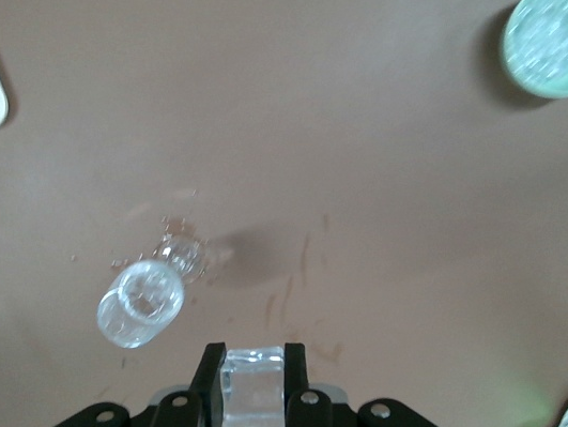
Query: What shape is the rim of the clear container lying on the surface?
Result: Round
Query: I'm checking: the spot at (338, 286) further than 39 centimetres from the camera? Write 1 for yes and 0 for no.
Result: 1
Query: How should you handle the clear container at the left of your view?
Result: Gently, in case it's fragile or wet
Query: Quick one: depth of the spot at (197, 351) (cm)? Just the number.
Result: 62.8
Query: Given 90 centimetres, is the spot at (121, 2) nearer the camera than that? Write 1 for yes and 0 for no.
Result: 1
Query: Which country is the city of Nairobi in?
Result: Kenya
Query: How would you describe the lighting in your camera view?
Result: It's fairly dim and soft, with blurry shadows on the surface.
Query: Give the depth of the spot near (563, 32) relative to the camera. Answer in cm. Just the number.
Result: 50.0
